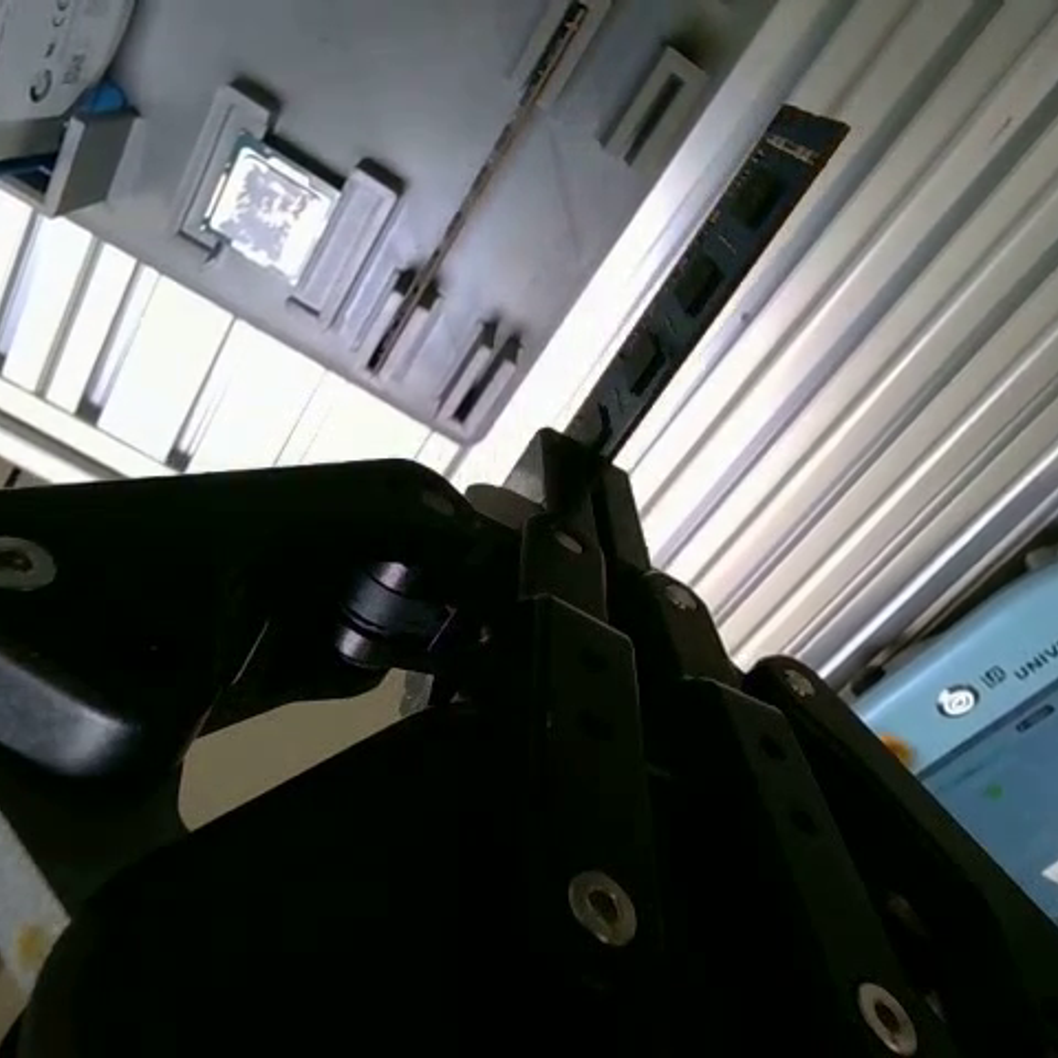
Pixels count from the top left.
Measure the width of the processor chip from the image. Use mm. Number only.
37
